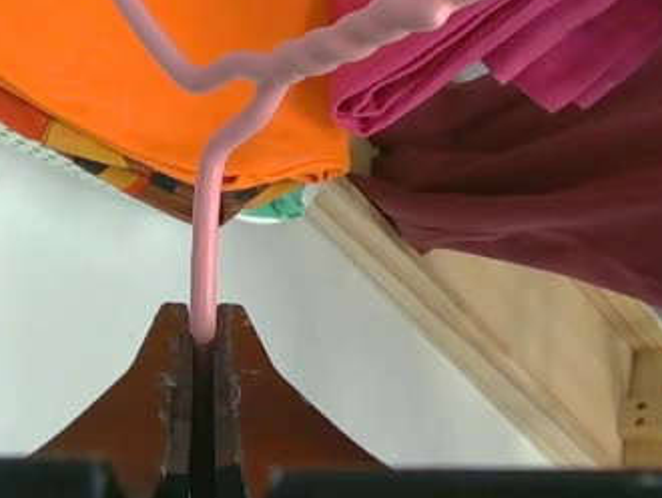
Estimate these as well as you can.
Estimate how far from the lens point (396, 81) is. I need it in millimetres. ~412 millimetres
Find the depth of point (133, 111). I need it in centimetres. ~38.2 centimetres
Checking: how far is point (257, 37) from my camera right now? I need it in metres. ~0.443 metres
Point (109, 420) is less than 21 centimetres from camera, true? Yes
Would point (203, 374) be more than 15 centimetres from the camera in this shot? No
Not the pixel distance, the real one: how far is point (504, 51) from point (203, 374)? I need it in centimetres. ~32.9 centimetres
